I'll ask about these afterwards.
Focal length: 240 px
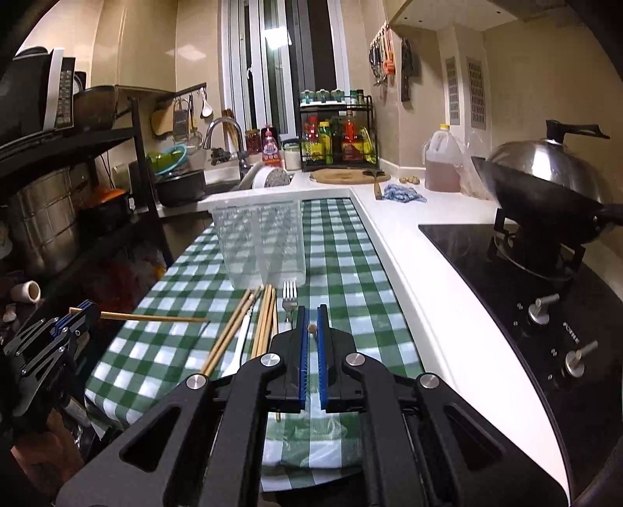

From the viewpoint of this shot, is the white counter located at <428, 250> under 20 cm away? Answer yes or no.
no
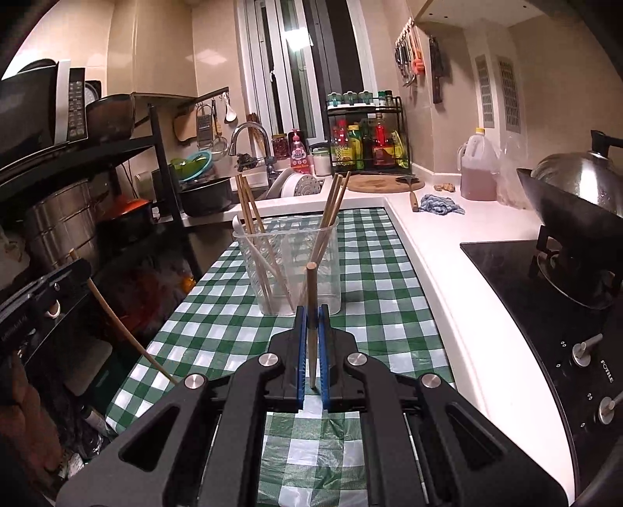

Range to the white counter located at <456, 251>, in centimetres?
I'd say 39.8 cm.
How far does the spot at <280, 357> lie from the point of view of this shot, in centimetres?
The camera is 8.5 cm from the spot at <280, 357>.
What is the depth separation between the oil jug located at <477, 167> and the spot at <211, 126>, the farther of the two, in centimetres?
The gap is 64.1 cm.
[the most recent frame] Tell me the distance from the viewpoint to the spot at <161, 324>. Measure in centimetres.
That's 83.1 cm.
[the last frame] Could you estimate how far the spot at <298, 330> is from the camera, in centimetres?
Its depth is about 10.1 cm.
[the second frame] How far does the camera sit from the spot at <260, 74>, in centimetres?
It's roughly 118.6 cm from the lens.
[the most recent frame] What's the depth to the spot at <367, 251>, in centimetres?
It's 56.0 cm away.
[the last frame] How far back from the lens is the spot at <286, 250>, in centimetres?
I'd estimate 34.1 cm.
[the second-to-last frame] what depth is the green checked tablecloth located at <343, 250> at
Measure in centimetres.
Roughly 53.1 cm from the viewpoint.
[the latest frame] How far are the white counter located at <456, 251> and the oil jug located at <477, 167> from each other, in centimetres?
Looks like 44.0 cm.
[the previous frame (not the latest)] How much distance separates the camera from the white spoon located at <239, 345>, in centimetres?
The depth is 30.3 cm.
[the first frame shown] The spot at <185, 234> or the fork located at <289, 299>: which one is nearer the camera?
the fork located at <289, 299>
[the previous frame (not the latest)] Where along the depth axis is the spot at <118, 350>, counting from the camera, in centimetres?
Estimated at 28.0 cm.
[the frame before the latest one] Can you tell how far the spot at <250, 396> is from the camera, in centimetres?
It's about 6.2 cm away.
